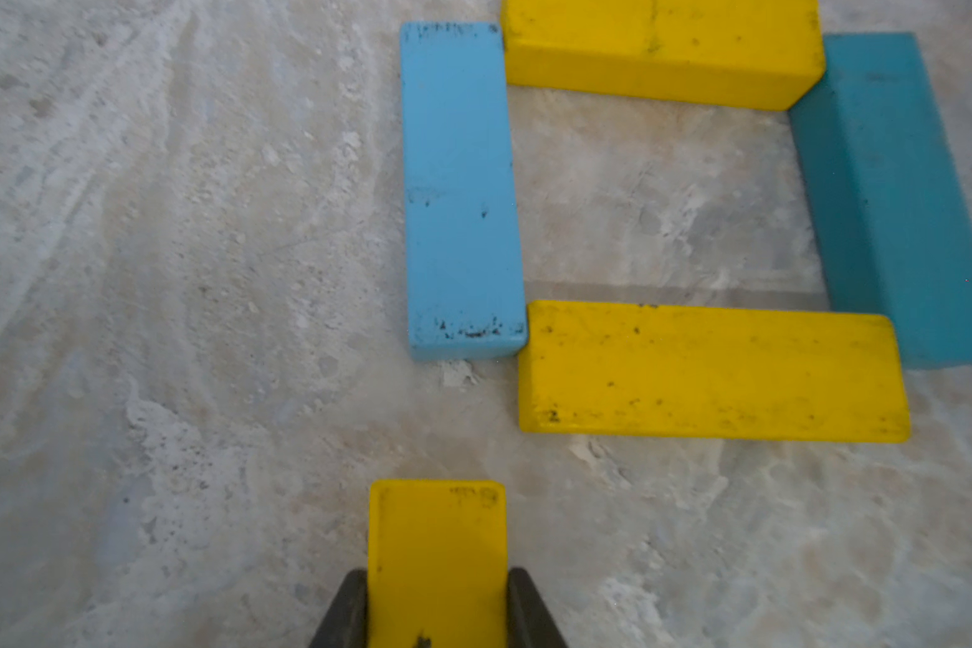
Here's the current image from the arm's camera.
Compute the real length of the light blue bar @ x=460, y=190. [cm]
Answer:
Around 8.7 cm
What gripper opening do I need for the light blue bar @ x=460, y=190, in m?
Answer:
Around 0.028 m
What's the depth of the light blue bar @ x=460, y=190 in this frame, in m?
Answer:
Around 0.107 m
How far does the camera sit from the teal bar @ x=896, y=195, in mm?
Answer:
Around 111 mm
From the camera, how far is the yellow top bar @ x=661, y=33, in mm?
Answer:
Around 117 mm
